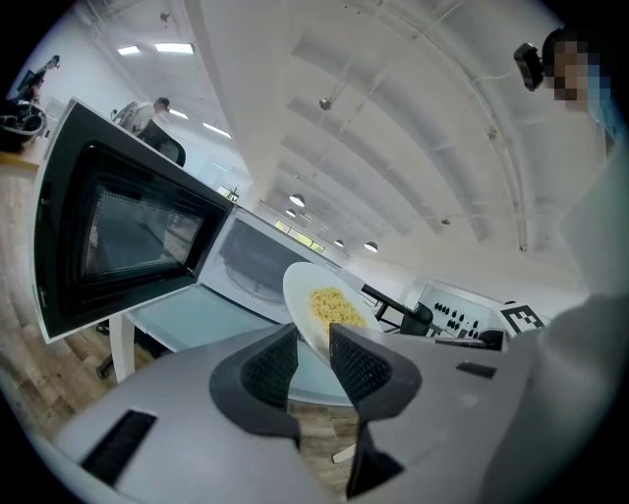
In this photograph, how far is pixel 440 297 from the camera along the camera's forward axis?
188.57 inches

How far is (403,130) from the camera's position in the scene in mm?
2002

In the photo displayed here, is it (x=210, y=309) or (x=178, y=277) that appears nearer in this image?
(x=178, y=277)

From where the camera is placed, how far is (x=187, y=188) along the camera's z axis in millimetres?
180

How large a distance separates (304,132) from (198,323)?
4263mm

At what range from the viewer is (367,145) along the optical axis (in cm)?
278.0

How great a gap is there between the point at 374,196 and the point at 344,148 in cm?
176.5

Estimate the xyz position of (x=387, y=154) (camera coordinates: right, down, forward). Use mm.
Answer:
(1626, -2150, 2723)

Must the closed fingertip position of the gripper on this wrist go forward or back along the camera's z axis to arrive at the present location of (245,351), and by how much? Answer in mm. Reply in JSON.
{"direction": "back", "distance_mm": 47}

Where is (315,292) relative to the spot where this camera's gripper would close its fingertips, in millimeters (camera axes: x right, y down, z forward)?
(-6, -9, 45)

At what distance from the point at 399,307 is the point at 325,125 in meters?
3.730

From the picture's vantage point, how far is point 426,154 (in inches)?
84.76

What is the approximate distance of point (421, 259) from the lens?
519.8cm

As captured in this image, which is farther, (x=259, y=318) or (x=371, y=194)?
(x=371, y=194)

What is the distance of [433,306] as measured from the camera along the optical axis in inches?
189.64

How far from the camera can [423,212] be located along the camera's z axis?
367.3cm

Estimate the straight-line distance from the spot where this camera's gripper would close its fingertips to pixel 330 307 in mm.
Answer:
46

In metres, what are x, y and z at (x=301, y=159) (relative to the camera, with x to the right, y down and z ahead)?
(-0.380, -2.800, 4.099)

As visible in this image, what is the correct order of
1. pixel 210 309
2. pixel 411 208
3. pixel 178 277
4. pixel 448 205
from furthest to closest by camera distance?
pixel 411 208, pixel 448 205, pixel 210 309, pixel 178 277

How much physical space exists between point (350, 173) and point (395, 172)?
1.253 m

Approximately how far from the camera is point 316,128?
2.895 m

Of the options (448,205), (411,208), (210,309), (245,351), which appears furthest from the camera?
(411,208)

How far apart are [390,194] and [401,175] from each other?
2.515 ft

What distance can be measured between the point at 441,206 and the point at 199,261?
4661 mm

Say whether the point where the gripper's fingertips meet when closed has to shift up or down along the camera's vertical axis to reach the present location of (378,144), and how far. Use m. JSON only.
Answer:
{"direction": "up", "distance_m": 2.344}

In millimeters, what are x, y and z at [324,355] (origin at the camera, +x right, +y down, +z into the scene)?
(9, 84, 105)

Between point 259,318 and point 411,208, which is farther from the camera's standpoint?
point 411,208
